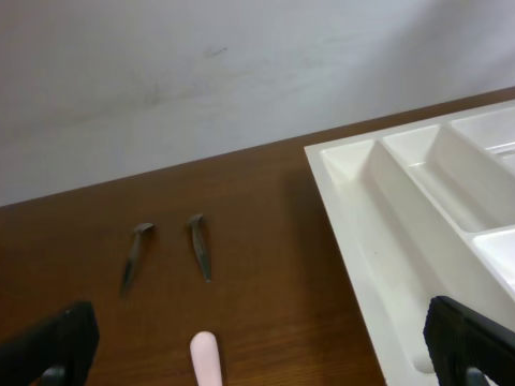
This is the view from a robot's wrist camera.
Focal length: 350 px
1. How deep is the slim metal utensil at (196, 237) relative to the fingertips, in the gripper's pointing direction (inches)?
About 11.3 in.
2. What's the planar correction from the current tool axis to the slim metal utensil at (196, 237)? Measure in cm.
Left: 8.2 cm, down: 16.3 cm.
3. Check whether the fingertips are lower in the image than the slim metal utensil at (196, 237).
Yes.
